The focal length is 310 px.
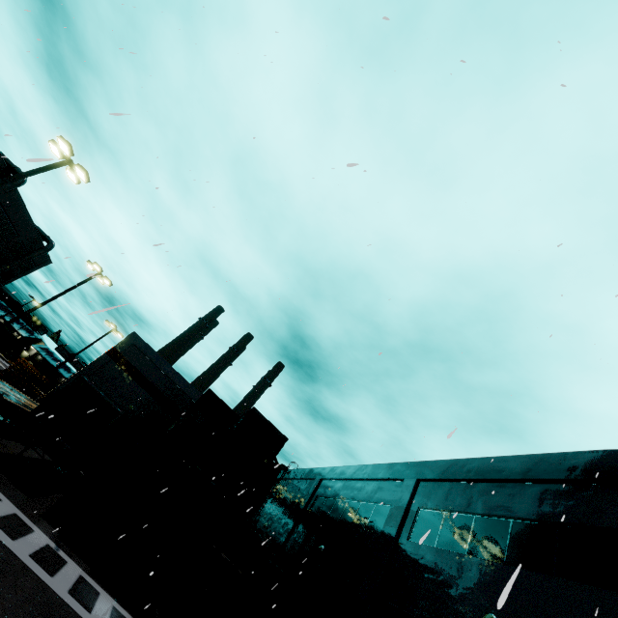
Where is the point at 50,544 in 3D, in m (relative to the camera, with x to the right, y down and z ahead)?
(-8.20, 7.47, 9.81)

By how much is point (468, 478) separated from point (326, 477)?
13164 mm

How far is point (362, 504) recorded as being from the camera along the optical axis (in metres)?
17.9

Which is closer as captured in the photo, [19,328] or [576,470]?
[576,470]

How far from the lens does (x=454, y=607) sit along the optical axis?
978 cm

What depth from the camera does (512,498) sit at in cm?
1092

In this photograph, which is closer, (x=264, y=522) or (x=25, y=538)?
(x=25, y=538)

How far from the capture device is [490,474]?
1212 centimetres

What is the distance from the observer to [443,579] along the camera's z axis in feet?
35.2

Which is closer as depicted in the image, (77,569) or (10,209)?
(77,569)

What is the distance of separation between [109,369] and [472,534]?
109 ft

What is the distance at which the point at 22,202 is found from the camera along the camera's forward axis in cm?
4212

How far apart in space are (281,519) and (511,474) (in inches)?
776

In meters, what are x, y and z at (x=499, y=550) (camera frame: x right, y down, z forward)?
(6.23, 7.90, 10.09)

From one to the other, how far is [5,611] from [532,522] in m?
13.6

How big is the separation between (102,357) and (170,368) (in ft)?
21.2

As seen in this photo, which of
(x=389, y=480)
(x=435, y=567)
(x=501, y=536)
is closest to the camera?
(x=501, y=536)

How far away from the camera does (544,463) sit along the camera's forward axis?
1070 centimetres

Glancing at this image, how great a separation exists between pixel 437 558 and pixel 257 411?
9744 millimetres

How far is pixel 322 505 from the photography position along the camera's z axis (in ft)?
70.8

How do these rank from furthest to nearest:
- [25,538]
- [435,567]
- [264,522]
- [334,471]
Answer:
[264,522]
[334,471]
[435,567]
[25,538]

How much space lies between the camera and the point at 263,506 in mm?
29516

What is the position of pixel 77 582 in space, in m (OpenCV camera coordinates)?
(-6.79, 8.04, 9.08)
